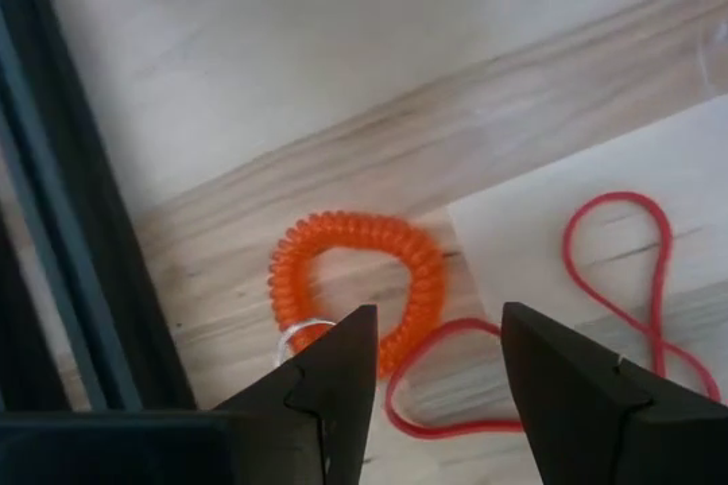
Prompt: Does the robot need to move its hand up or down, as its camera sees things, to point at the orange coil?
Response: up

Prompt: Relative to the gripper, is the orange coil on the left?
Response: Yes

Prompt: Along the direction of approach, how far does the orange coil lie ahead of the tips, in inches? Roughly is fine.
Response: 1

